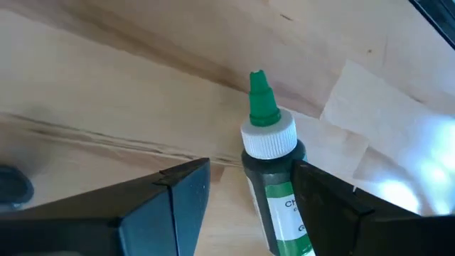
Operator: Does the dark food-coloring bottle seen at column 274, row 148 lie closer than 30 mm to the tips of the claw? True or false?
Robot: True.
